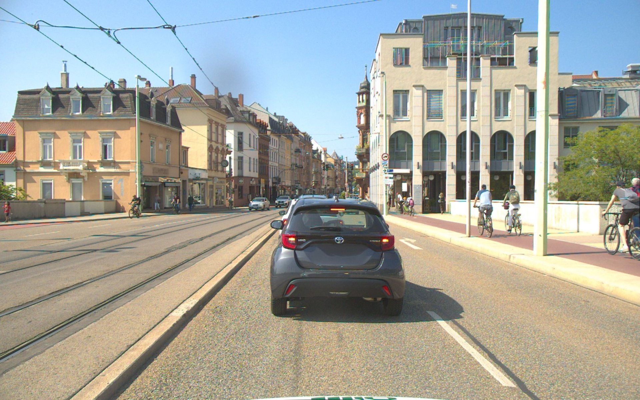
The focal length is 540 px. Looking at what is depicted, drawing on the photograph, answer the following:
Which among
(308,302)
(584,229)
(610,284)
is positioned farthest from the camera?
(584,229)

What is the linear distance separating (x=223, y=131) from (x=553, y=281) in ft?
220

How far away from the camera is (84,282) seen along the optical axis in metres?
9.21

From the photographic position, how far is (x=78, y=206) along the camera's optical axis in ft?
134

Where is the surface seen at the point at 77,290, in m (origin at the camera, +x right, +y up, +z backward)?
(-3.90, -1.41, -8.47)

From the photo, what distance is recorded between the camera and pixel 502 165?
1804 inches

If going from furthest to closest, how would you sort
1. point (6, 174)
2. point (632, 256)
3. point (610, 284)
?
point (6, 174)
point (632, 256)
point (610, 284)

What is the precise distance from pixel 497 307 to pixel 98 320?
532 centimetres

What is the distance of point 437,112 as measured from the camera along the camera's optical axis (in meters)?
45.8

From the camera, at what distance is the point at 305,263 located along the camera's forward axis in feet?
21.8

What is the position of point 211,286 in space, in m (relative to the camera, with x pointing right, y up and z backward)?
(-1.80, -1.36, -8.51)

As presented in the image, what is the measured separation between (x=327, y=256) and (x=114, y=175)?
149 feet

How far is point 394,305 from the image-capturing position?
6.57 m

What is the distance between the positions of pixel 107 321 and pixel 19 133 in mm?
49625

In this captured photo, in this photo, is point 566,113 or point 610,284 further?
point 566,113

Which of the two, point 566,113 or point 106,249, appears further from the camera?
point 566,113

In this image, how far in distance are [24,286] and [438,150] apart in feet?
132

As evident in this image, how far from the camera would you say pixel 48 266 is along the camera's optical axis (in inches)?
451

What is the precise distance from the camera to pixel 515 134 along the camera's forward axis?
45.4 m

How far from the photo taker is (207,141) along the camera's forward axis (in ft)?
221

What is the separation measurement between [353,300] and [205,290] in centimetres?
224

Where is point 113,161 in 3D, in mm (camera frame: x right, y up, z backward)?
(-18752, 3018, -47756)
